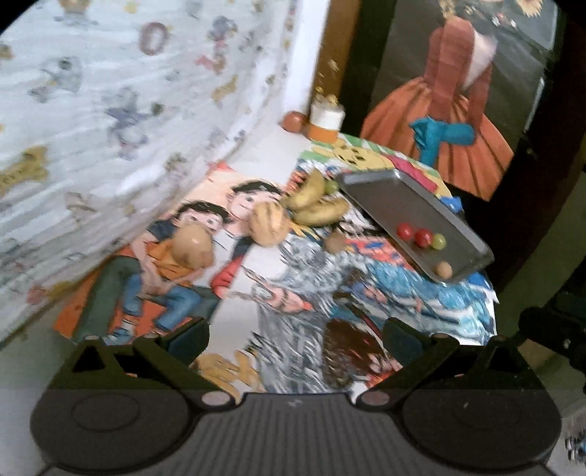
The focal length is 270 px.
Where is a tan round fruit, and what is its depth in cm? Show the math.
Location: (269, 225)
Opposite edges: (265, 202), (273, 245)
Span in the image = √((273 − 265)² + (245 − 202)²) = 44 px
True span ≈ 5.0 cm
Depth = focal length × true span ÷ span in the image = 270 × 5.0 ÷ 44 = 30.7 cm
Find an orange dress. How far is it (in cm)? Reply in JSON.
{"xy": [475, 167], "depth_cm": 81.4}
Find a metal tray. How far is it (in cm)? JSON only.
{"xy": [393, 199], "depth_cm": 48.2}
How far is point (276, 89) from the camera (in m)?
0.502
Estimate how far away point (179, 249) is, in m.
0.256
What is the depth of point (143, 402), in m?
0.049
